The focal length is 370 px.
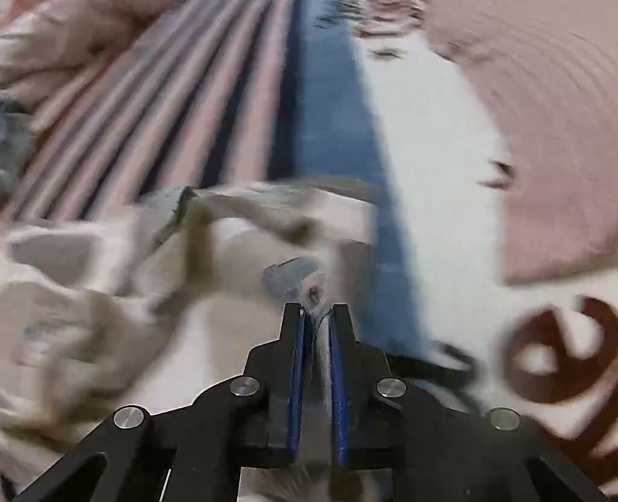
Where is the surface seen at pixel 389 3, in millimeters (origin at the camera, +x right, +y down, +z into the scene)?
(132, -402, 497)

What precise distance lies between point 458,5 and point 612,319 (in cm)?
37.3

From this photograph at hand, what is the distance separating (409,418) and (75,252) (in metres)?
0.24

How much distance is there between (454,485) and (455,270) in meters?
0.17

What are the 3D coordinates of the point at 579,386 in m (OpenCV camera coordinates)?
(0.134, 0.071, 0.140)

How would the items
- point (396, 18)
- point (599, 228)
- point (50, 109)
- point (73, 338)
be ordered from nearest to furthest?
1. point (599, 228)
2. point (73, 338)
3. point (396, 18)
4. point (50, 109)

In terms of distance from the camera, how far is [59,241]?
22.8 centimetres

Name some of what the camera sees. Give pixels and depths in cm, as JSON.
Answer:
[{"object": "pants", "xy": [108, 293], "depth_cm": 20.4}]

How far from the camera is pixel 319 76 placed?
1.258ft

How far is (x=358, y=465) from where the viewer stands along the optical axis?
68 mm

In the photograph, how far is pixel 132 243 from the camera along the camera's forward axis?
22.3cm

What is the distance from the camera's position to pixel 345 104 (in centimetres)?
33.7

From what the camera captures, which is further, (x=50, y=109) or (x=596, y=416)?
(x=50, y=109)

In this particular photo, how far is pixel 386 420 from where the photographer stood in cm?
7.4

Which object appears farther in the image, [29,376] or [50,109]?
[50,109]

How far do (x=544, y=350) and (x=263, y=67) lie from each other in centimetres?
43.9

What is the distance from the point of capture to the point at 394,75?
0.35 metres

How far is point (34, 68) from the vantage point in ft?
1.85
